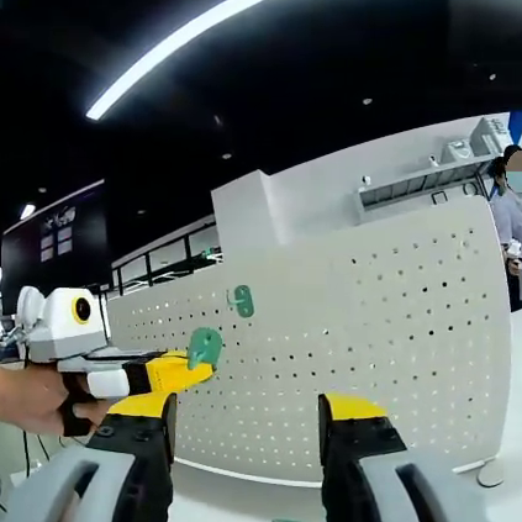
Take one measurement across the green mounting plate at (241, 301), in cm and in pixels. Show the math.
Actual span: about 4.3 cm
Edges: (235, 288), (248, 316)
Span in the image = sqrt((248 - 235)^2 + (316 - 288)^2) = 31 px
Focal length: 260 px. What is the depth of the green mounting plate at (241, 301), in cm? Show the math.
Distance from the camera = focal length * actual span / span in the image = 260 * 4.3 / 31 = 36.1 cm
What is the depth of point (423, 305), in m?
0.244
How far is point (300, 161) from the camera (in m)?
2.938
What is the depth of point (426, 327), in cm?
24.1
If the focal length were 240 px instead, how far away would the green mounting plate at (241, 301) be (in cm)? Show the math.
Distance from the camera = focal length * actual span / span in the image = 240 * 4.3 / 31 = 33.3 cm
